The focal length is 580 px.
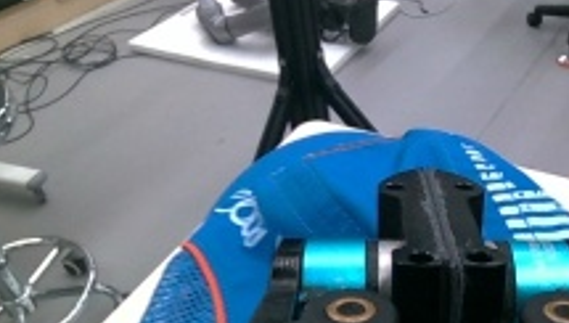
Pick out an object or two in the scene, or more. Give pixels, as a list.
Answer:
- cap (247, 260)

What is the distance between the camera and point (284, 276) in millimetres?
87

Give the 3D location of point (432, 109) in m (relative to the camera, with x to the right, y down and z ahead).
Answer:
(0.468, -0.163, 1.774)

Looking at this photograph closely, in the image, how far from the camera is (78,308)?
1.201 meters

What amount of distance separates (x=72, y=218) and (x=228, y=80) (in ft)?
2.449

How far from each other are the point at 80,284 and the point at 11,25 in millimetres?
1576

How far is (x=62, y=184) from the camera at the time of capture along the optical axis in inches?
68.55

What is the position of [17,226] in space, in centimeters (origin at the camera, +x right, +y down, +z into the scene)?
(-69.2, 17.4, 161.7)

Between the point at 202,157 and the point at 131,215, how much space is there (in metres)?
0.279

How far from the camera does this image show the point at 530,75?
72.98 inches

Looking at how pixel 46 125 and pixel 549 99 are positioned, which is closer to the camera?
pixel 549 99

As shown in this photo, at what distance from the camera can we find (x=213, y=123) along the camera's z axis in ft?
6.193

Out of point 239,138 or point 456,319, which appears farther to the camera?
point 239,138

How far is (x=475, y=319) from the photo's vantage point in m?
0.079

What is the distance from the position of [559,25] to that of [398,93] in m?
0.782

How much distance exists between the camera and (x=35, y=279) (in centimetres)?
126.9

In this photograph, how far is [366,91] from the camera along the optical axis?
1917mm

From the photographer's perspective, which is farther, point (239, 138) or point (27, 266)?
point (239, 138)
